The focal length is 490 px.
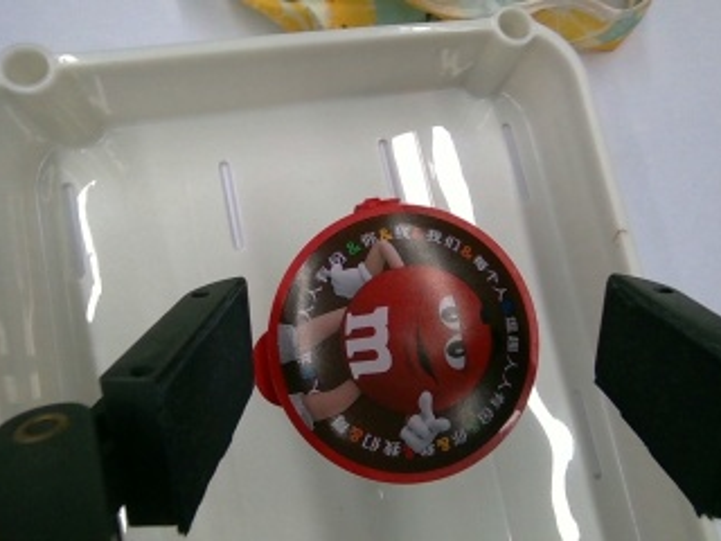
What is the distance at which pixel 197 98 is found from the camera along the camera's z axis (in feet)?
0.60

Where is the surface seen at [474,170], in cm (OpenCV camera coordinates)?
(4.9, -4.3, 20.7)

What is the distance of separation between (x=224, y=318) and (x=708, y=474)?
0.255 feet

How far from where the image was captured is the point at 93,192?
0.605 ft

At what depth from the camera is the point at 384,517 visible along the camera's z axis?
181 mm

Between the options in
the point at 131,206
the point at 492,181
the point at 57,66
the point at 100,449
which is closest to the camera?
the point at 100,449

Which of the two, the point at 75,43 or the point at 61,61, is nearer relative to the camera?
the point at 61,61

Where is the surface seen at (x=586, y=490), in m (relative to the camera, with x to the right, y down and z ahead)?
(0.091, 0.088, 0.191)

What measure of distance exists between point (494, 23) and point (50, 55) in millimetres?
146

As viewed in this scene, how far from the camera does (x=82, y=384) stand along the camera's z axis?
0.17 meters

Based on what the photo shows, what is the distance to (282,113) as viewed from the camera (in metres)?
0.20

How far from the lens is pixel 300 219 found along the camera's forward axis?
194 mm

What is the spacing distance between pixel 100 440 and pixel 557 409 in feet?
0.58

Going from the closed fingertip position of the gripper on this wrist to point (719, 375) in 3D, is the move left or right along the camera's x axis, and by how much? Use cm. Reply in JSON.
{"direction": "right", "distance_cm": 3.5}

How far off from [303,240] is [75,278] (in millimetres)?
82

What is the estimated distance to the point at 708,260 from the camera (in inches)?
8.60

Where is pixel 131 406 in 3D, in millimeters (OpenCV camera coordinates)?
(-29, 18, 65)

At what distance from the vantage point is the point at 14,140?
16.4 cm

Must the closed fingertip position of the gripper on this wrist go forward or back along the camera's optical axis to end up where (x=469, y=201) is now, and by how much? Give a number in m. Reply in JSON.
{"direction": "forward", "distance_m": 0.093}

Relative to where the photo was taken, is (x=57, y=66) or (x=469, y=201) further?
(x=469, y=201)

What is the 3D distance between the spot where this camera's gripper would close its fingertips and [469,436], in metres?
0.03

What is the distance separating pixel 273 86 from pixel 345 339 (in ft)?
0.42

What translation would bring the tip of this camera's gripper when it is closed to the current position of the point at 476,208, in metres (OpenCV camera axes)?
(0.035, -0.033, 0.093)

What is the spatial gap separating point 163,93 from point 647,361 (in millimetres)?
170

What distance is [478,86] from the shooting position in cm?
20.5

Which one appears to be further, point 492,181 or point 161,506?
point 492,181

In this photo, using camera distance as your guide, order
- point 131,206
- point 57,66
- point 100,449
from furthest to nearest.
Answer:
point 131,206
point 57,66
point 100,449
